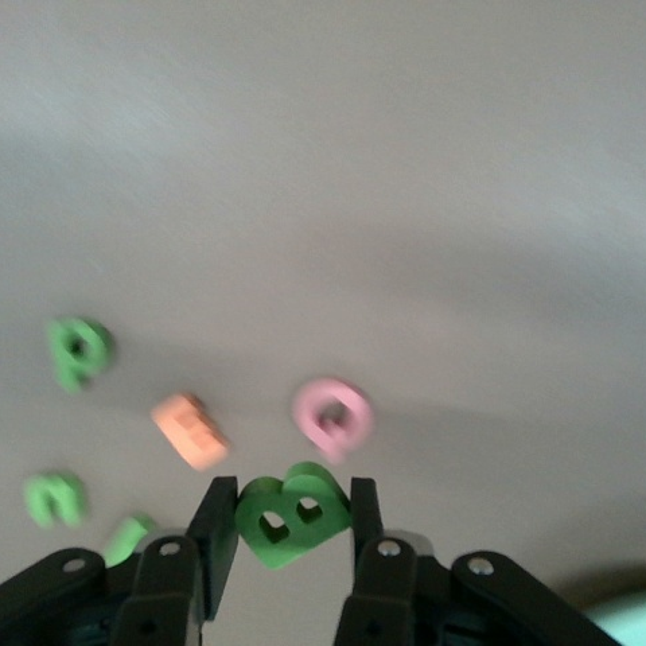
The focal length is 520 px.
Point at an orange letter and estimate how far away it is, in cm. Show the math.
Pixel: (190, 432)
Edges: (171, 446), (209, 418)
Span in the image = √((209 - 171)² + (446 - 418)²) = 47 px
Actual span ≈ 2.3 cm
Depth = focal length · actual span / span in the image = 520 · 2.3 / 47 = 25.4 cm
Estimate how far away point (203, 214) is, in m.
0.235
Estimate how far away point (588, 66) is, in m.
0.217
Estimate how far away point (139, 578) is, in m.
0.105
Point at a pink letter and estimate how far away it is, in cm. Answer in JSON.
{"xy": [333, 415], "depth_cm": 25.6}
